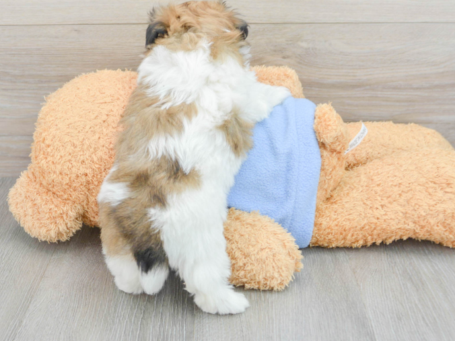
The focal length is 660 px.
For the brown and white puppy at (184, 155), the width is 117 mm.
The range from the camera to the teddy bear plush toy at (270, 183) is 671 mm.
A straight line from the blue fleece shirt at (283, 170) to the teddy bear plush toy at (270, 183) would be 18 mm long.
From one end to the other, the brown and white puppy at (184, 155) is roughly 276 mm.
